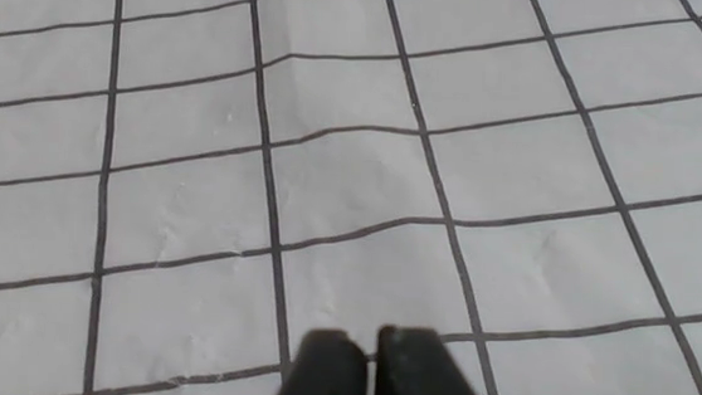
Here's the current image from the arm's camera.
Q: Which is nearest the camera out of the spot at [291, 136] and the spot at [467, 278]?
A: The closer one is the spot at [467, 278].
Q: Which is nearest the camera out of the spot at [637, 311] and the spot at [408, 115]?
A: The closer one is the spot at [637, 311].
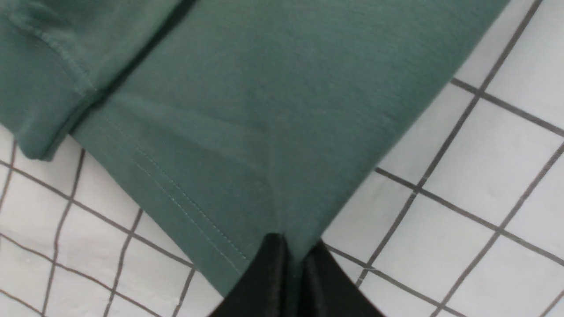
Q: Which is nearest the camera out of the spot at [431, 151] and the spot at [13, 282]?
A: The closer one is the spot at [431, 151].
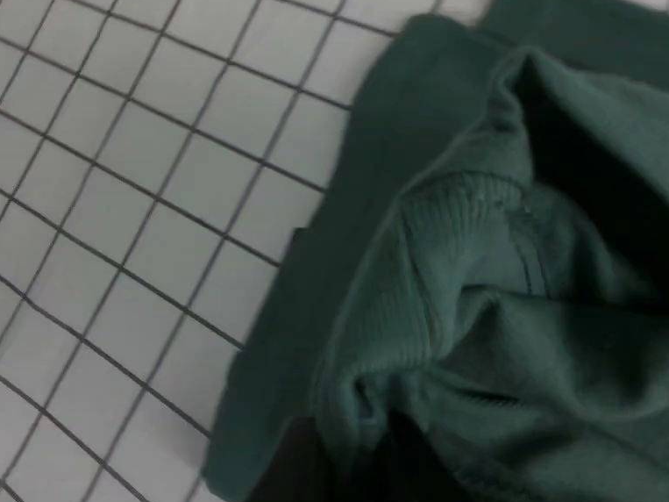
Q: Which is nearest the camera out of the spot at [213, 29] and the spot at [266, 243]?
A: The closer one is the spot at [266, 243].
